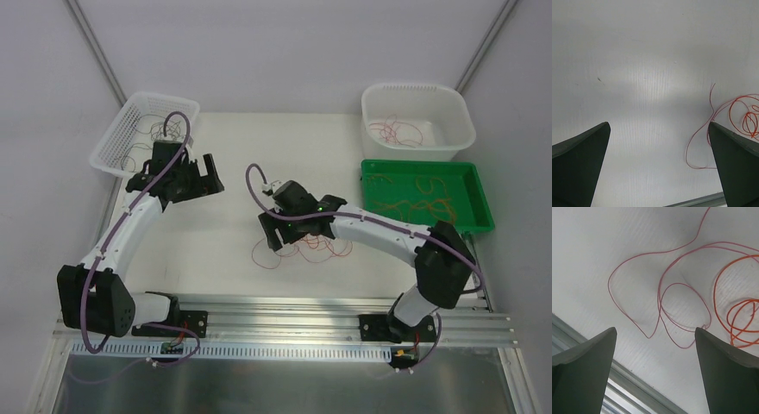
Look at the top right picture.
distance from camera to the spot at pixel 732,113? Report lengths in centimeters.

about 37.4 cm

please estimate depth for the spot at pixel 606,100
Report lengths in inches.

about 11.1 in

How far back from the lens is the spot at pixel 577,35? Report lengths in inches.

about 9.9 in

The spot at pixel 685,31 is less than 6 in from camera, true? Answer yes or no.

no

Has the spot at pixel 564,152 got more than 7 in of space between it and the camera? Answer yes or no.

no

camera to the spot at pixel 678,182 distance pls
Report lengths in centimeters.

about 36.3 cm

